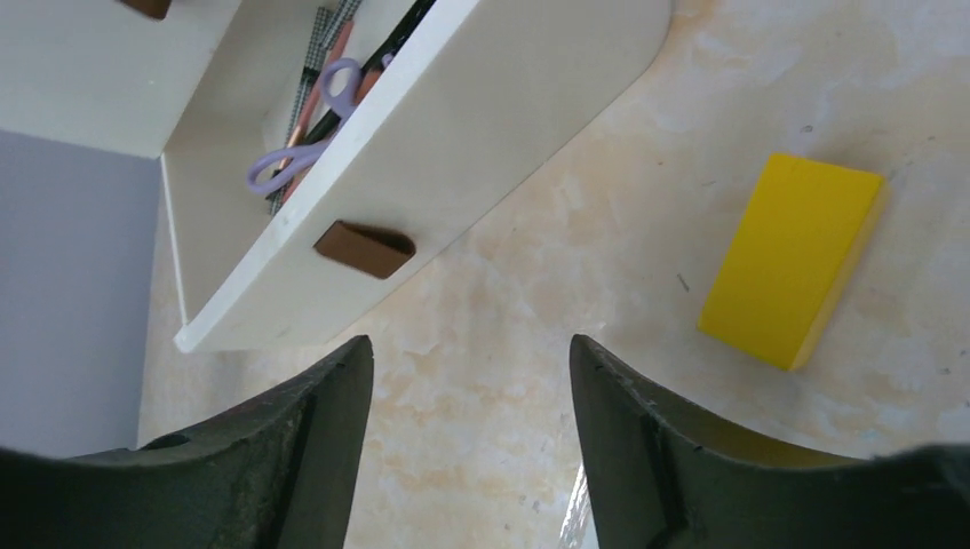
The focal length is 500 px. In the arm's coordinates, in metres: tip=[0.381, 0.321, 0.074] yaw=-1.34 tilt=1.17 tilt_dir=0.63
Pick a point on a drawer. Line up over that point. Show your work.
Drawer: at (507, 71)
Spot straight below the gripper: (570, 347)
Offset right in the image ~ 0.015 m (measured in the arm's xy plane; from this camera angle, the point appears left of the landing spot)
Offset up in the image ~ 0.082 m
Image right, in the arm's axes = (cos(yaw), sin(yaw)) = (cos(-1.34), sin(-1.34)) = (0.229, -0.973)
Image up, in the arm's axes = (-sin(yaw), cos(yaw)) = (0.973, 0.229)
Move = offset right * image right + offset up * image up = 0.015 * (0.229, -0.973) + 0.082 * (0.973, 0.229) = (0.083, 0.004) m
New position = tip + move = (0.381, 0.321) + (0.083, 0.004) = (0.464, 0.325) m
Length of the move = sqrt(0.083**2 + 0.004**2) = 0.083 m
Lined up before the move (within 0.02 m)? 0.083 >= 0.02, so no
